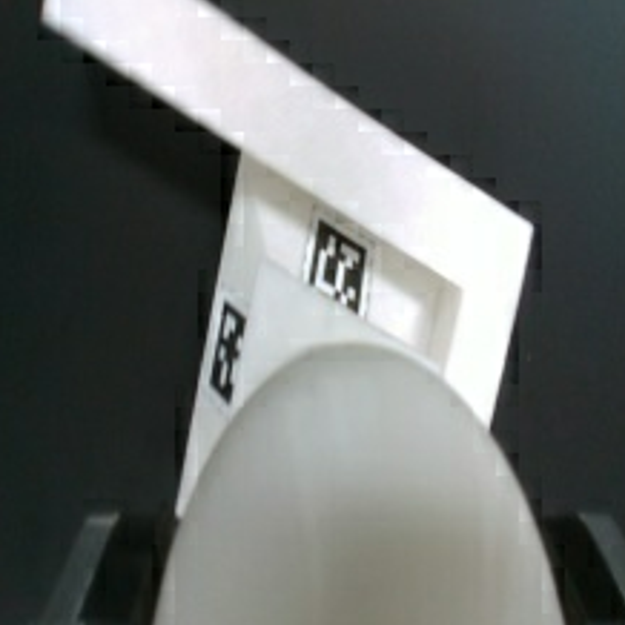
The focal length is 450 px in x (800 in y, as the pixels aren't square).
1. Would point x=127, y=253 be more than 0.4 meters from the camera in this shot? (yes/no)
no
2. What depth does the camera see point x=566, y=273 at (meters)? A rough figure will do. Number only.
0.20
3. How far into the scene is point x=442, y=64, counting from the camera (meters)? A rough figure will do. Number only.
0.18
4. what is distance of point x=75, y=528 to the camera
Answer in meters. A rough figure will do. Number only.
0.19
